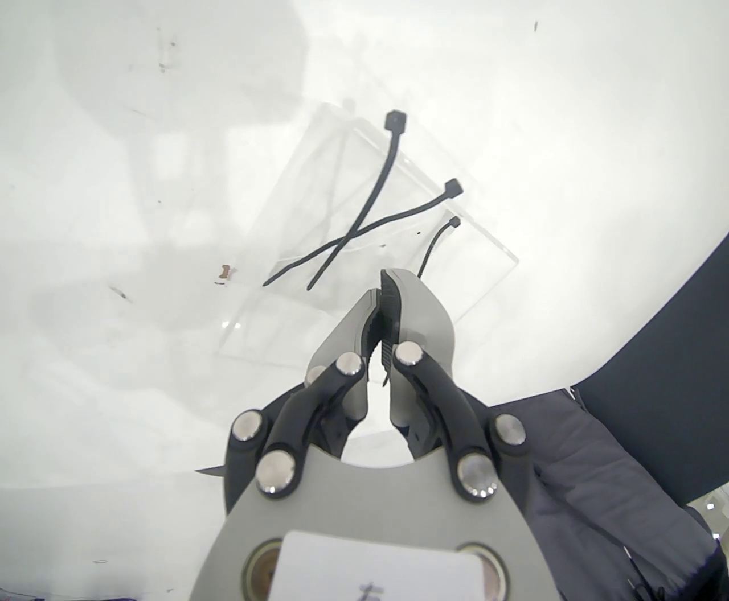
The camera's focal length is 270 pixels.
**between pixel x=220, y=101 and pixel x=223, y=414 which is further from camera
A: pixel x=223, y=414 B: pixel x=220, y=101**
A

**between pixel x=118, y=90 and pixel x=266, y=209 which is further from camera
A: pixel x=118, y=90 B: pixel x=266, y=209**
B

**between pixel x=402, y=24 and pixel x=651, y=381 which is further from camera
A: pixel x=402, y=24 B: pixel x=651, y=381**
B

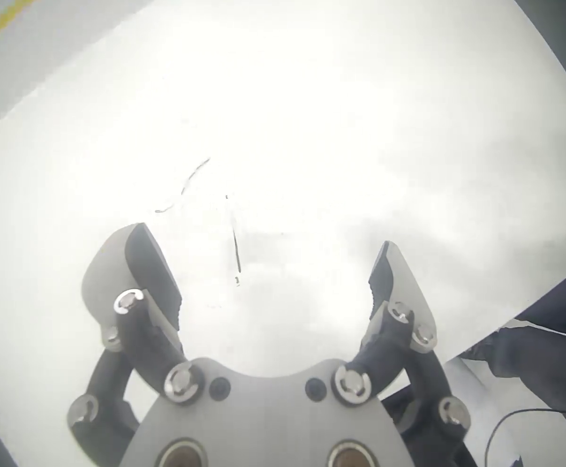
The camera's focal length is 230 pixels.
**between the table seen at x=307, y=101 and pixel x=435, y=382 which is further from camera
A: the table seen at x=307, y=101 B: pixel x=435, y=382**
A

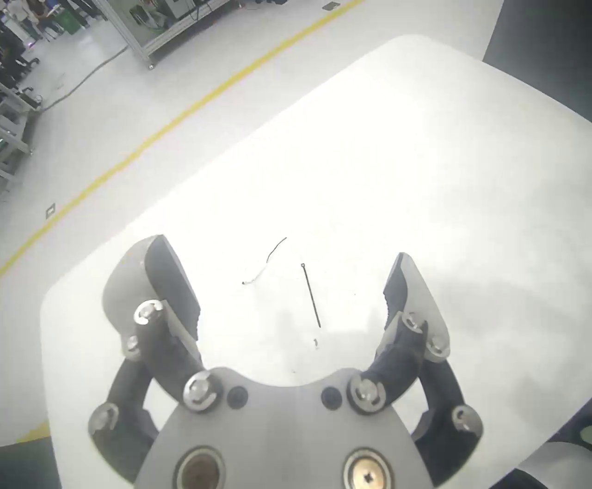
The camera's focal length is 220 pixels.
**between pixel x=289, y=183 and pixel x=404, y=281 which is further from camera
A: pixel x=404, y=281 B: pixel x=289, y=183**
B

